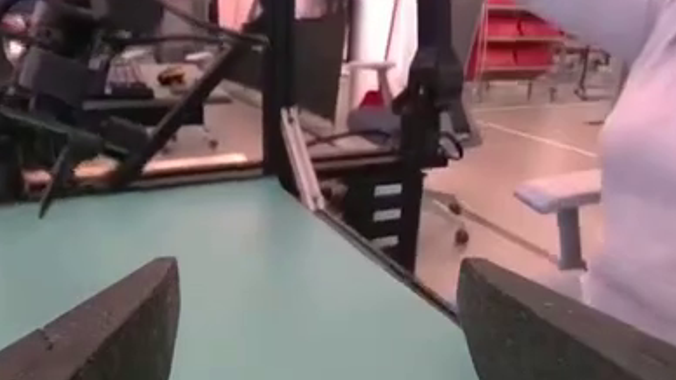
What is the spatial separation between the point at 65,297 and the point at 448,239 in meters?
2.507

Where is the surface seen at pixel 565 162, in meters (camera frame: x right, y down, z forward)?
(1.561, -0.188, 4.121)

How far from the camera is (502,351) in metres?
0.093

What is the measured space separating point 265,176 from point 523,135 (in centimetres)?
434.4

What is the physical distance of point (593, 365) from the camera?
7.2 cm

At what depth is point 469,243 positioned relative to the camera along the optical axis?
280.7cm

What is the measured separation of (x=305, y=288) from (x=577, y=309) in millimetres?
428

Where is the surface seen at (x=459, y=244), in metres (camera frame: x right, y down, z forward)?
(0.567, 0.262, 2.781)

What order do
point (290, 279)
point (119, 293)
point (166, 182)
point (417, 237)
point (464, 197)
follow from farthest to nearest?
point (464, 197) > point (417, 237) > point (166, 182) > point (290, 279) > point (119, 293)

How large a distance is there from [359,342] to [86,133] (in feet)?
0.920

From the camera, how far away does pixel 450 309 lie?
1.600ft

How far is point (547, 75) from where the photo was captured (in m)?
5.020

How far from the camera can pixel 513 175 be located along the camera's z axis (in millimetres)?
3815

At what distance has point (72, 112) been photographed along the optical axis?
452mm

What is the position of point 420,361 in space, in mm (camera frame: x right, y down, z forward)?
(57, 122, 410)

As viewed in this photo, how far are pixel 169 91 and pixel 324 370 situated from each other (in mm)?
889

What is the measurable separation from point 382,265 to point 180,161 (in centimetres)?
42.9

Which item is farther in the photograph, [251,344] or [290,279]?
[290,279]

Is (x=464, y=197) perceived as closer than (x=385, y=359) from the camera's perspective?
No

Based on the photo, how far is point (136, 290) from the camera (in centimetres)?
8.6

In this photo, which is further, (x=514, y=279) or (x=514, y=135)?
(x=514, y=135)

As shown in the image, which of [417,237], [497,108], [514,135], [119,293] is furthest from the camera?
[497,108]

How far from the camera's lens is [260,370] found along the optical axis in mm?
387
